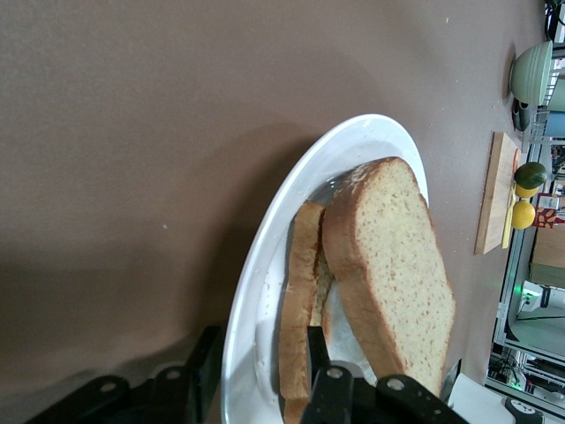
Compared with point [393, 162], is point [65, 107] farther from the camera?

no

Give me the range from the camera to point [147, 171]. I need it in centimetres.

About 13 cm from the camera.

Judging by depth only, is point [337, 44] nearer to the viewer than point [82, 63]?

no

